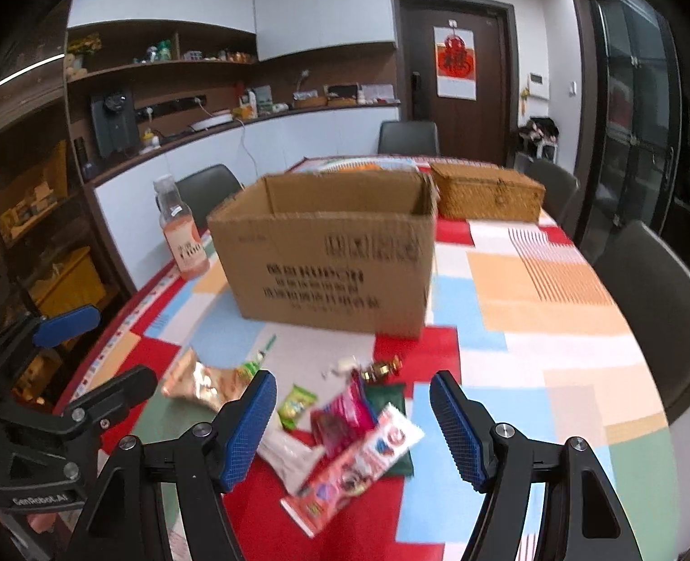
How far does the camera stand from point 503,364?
26.1 centimetres

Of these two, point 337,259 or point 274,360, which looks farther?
point 274,360

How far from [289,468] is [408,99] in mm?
2432

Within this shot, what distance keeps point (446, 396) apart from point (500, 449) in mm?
34

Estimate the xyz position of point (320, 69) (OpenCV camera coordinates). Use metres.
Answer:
(-0.210, -1.723, 1.795)

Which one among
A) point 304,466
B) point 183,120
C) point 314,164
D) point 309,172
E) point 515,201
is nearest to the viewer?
point 304,466

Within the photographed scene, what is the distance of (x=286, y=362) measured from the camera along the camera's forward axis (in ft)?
0.975

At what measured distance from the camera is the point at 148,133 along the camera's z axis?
1115 millimetres

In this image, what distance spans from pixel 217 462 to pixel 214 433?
1.1 cm

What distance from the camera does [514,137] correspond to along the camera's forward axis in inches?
69.65

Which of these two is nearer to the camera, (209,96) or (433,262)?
(433,262)

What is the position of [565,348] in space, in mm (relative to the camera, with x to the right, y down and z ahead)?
(275, 80, 260)

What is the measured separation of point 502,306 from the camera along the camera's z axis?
0.333m

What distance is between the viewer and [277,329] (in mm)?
340

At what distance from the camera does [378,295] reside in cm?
27.4

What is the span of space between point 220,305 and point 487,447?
402 mm

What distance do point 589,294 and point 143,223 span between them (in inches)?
53.81

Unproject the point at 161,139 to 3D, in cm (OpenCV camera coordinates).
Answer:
(-107.6, -84.8, 122.3)

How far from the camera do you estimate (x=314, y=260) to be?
10.49 inches

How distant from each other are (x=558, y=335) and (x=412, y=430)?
0.242 m

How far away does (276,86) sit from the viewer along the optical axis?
1935 mm

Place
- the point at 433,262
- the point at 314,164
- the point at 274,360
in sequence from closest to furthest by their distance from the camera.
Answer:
the point at 274,360
the point at 433,262
the point at 314,164
